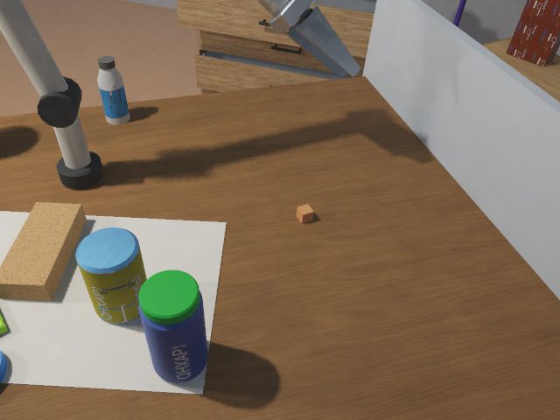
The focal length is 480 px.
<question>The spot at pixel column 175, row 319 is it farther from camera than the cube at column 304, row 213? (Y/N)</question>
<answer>N.</answer>
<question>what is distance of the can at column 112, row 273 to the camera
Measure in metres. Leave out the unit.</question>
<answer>0.540</answer>
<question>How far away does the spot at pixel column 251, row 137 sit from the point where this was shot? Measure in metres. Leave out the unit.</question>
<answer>0.932</answer>
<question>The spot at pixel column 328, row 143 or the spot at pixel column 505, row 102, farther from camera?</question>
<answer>spot at pixel column 328, row 143</answer>
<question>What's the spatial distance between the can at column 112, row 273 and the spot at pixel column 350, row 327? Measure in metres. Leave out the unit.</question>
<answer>0.310</answer>
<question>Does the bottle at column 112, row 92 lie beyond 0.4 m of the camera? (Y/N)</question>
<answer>Y.</answer>
